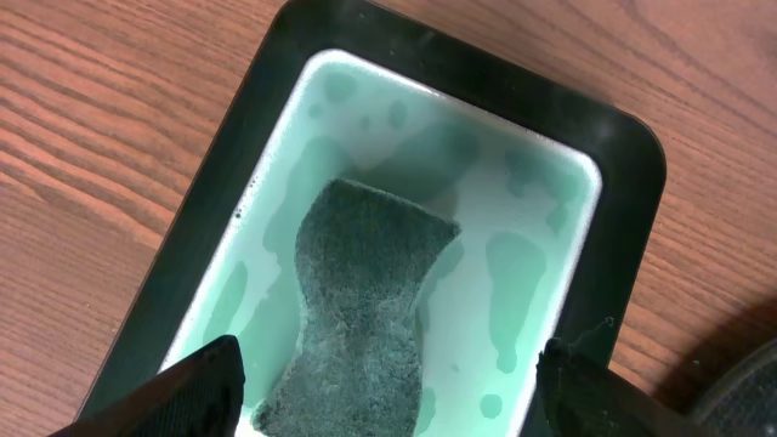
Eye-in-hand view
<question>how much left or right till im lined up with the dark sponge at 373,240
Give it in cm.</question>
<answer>left: 0.7</answer>
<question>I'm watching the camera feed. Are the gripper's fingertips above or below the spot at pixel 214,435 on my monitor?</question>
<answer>above</answer>
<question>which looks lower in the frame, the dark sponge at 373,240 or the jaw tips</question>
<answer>the jaw tips</answer>
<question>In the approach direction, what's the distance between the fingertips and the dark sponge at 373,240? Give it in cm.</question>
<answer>7.6</answer>
